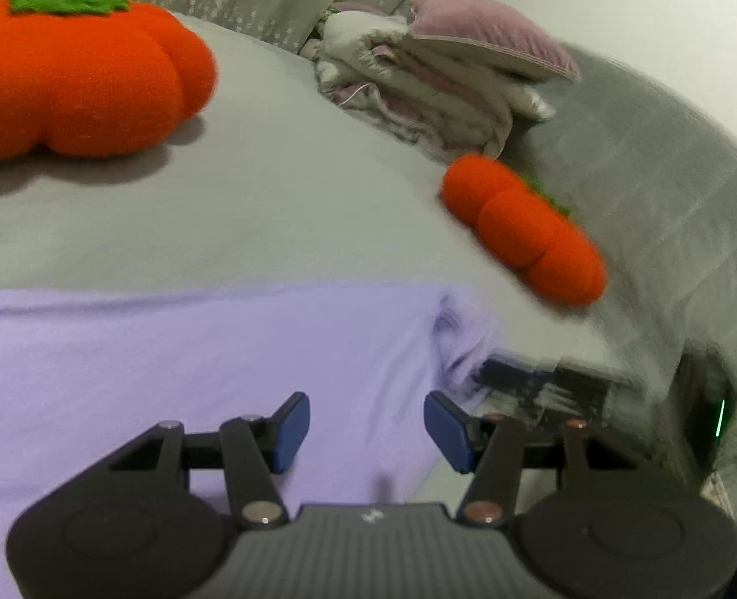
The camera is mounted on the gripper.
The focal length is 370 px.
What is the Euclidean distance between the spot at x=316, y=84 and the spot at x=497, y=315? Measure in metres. Straight line: 0.64m.
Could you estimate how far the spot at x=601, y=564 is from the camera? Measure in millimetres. 39mm, roughly.
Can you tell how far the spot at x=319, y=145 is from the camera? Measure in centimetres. About 45cm.
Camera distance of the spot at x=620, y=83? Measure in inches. Approximately 30in.
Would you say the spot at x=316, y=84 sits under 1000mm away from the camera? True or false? true
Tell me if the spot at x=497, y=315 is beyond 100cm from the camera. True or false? false
